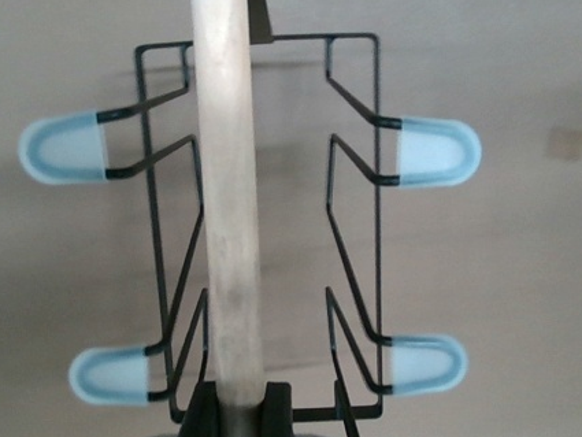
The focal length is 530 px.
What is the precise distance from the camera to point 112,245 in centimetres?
39.5

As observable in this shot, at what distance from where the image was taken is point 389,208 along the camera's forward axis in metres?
0.412

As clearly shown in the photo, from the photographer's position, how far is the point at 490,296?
443 mm

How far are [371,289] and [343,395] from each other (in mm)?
137

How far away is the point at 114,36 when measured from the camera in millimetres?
355

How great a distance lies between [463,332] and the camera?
44.9 centimetres

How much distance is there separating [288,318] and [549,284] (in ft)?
0.721

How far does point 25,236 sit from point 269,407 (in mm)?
310

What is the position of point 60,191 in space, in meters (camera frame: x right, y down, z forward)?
(-0.167, -0.020, 0.380)

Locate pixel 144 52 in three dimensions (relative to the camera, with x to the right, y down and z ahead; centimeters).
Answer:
(-10.1, -11.4, 36.1)

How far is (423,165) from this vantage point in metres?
0.157

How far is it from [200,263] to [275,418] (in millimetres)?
276

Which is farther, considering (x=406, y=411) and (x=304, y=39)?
(x=406, y=411)

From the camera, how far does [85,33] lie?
353mm

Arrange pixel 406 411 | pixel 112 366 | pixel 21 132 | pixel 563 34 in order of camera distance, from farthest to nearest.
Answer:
pixel 406 411, pixel 563 34, pixel 21 132, pixel 112 366

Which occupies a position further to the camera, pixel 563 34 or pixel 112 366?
pixel 563 34

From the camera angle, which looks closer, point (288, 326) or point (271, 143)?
point (271, 143)

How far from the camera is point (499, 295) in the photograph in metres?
0.443

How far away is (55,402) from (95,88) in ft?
0.832

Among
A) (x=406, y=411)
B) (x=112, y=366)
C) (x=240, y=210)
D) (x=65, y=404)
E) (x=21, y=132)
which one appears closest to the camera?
(x=240, y=210)

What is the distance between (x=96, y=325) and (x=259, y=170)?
176 mm

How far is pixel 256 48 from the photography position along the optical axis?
368mm

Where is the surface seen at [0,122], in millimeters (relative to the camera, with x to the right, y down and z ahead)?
(-203, -67, 362)
